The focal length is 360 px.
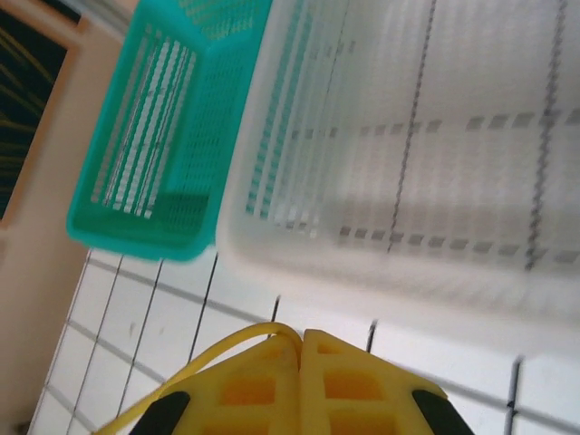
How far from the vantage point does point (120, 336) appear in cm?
47.8

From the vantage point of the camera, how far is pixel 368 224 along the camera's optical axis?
30.7cm

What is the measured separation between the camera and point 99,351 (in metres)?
0.498

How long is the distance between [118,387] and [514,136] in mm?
510

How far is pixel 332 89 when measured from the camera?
1.144ft

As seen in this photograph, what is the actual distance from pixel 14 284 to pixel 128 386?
29.4cm

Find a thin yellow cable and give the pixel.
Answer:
[204,360]

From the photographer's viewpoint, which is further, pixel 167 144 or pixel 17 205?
pixel 17 205

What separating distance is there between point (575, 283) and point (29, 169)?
0.709 metres

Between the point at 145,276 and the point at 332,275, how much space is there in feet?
1.146

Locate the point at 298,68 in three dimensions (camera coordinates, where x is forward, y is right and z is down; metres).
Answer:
(0.308, 0.008, -0.132)

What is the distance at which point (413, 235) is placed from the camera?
283 millimetres

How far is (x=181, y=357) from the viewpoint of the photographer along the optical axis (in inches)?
15.81

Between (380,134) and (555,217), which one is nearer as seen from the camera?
(555,217)

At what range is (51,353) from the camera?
615 mm

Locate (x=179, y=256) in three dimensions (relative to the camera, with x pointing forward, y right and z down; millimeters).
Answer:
(288, -88, 29)

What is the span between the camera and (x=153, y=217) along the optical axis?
0.481m

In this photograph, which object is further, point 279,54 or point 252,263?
point 279,54
